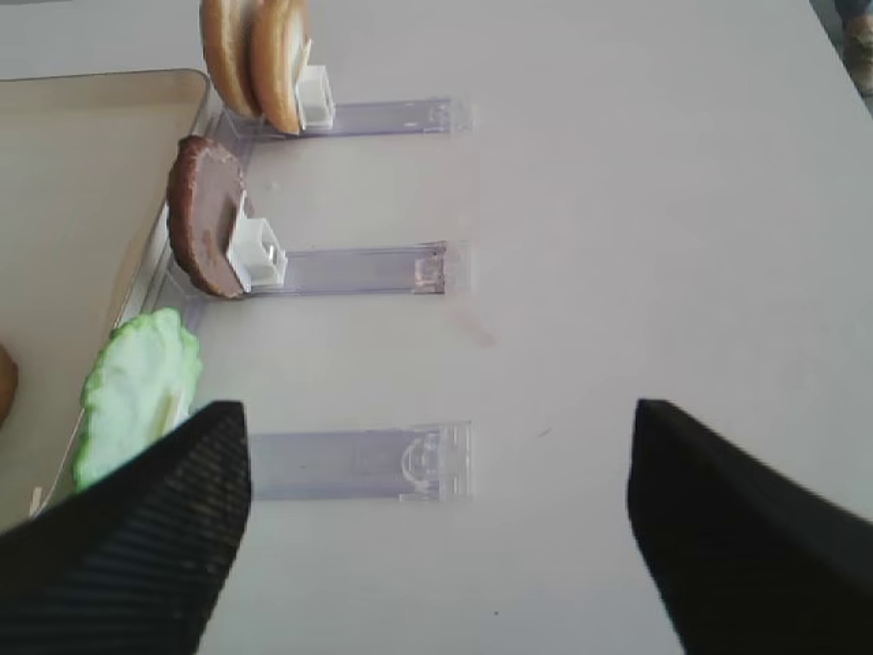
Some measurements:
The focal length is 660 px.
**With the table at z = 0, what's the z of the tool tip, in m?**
0.205 m.

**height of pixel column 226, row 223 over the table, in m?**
0.052 m.

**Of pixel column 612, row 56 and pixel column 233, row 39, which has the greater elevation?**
Pixel column 233, row 39.

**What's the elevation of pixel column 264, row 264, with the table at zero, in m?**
0.024 m.

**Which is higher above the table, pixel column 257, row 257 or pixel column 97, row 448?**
Pixel column 97, row 448.

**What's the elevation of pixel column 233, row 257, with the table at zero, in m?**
0.039 m.

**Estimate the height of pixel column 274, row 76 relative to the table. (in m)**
0.067 m.

